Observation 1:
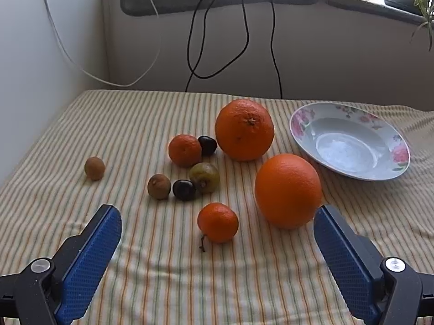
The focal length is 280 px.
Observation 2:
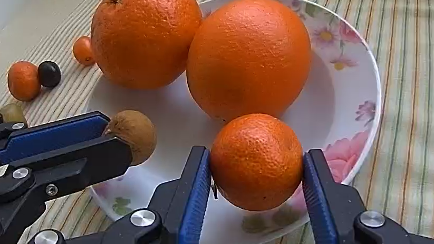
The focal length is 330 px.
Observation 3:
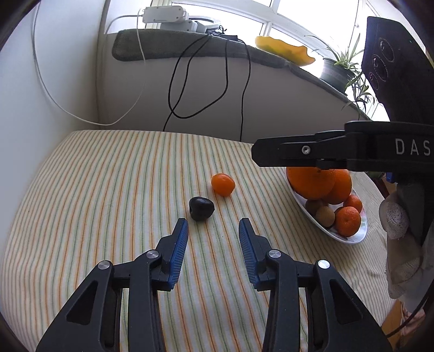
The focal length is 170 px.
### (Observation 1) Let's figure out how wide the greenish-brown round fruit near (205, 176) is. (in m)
0.030m

